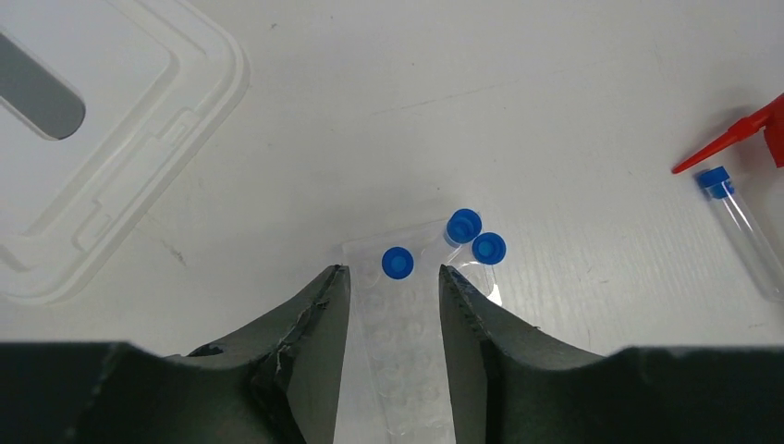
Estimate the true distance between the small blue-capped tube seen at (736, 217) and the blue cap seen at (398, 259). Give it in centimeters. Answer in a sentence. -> From the small blue-capped tube seen at (736, 217) to the blue cap seen at (398, 259) it is 22 centimeters.
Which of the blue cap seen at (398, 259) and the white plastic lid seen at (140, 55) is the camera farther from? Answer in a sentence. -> Given the blue cap seen at (398, 259) and the white plastic lid seen at (140, 55), the farther one from the lens is the white plastic lid.
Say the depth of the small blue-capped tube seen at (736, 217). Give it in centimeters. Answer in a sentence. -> The camera is separated from the small blue-capped tube seen at (736, 217) by 23 centimeters.
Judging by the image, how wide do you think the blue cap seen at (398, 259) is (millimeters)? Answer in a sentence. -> Width-wise, the blue cap seen at (398, 259) comes in at 12 millimeters.
